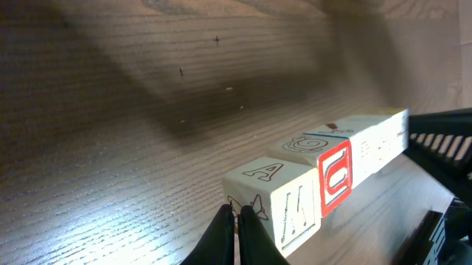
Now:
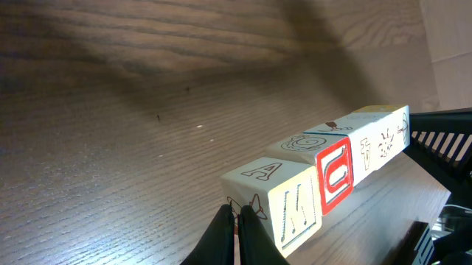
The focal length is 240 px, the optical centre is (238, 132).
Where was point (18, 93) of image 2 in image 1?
out of view
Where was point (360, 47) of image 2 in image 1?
[398, 16]
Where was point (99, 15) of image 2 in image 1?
out of view
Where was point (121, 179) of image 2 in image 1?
[133, 148]
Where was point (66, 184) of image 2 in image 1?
[60, 149]
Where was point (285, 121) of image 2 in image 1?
[320, 92]
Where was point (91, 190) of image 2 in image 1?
[94, 159]
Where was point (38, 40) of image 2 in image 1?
out of view
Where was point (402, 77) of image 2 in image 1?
[432, 57]
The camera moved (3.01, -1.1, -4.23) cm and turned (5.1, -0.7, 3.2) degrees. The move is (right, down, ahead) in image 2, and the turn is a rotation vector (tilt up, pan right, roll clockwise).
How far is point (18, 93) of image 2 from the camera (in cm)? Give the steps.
In image 1: out of view, so can't triangulate
Depth by eye ≈ 15.1 cm
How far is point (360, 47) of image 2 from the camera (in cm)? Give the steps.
In image 1: (398, 16)
Lens distortion: small
Without the rotation = (398, 16) rotated by (-5.1, 0.7, -3.2) degrees = (390, 32)
Shift in x = 390 - 360 = 30 px
Pixels from centre = 390 - 238 = 152 px
Depth = (focal length × move right - pixels from centre × move ahead) / shift = (240 × 3.01 - 152 × (-4.23)) / 30 = (722.4 - (-642.96)) / 30 = 1365.36 / 30 = 45.5 cm
